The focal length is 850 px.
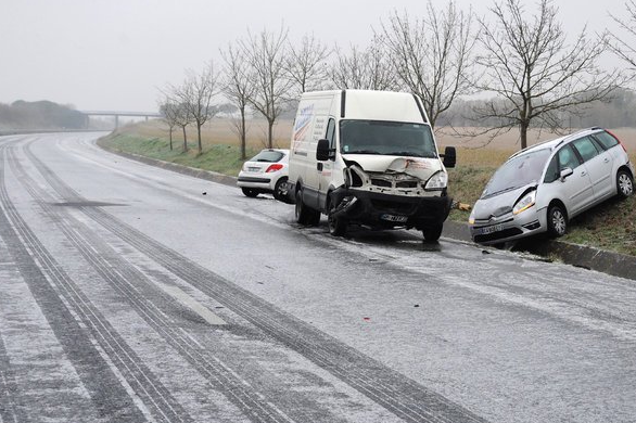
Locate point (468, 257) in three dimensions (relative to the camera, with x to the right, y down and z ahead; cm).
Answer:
(222, 68, 1264)

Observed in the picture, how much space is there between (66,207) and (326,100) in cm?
586

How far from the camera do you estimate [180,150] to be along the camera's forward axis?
172 ft

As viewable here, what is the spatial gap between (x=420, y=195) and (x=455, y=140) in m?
58.9

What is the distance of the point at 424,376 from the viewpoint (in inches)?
224

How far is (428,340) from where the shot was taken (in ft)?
22.4

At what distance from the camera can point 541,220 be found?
13794mm

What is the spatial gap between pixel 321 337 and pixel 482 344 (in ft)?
4.17

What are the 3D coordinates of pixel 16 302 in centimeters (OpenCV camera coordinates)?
(-277, 83, 770)

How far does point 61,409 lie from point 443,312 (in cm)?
424

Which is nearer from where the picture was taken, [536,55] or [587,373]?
[587,373]

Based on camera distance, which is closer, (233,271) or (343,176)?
(233,271)

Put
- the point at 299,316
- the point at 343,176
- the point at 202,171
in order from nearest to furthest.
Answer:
the point at 299,316, the point at 343,176, the point at 202,171

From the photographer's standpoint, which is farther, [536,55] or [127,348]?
[536,55]

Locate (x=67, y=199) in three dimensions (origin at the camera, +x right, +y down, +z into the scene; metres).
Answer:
(-5.83, -0.29, 19.61)

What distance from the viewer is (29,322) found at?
6.88 m

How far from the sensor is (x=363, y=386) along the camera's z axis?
17.6 ft

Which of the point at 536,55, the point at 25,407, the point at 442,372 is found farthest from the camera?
the point at 536,55

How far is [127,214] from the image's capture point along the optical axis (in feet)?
54.4

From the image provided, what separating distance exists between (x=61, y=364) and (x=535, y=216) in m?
9.71

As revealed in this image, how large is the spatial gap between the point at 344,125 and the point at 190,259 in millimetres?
5162

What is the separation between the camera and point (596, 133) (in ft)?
51.6

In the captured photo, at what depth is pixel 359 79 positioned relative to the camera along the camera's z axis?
32.6m
